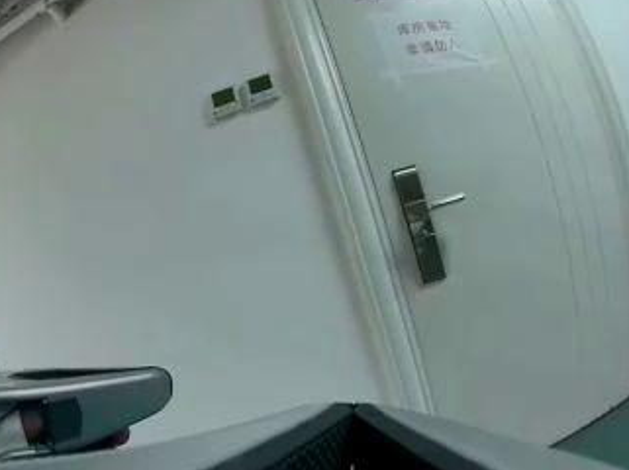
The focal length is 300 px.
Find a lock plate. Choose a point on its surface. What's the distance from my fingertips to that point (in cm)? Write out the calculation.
Where the fingertips would meet: pixel (336, 393), depth ~ 10.7 cm
Lock plate: pixel (418, 224), depth ~ 80.0 cm
Forward = object depth - fingertip depth = 80.0 - 10.7 = 69.3 cm
Right of the fingertips ~ 18.2 cm
Down from the fingertips ~ -13.6 cm
Straight-line distance = sqrt(forward**2 + right**2 + down**2) = sqrt(69.3**2 + 18.2**2 + (-13.6)**2) = 72.9 cm
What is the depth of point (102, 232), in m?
0.739
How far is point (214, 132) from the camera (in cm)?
75.1
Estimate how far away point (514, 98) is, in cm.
80.4
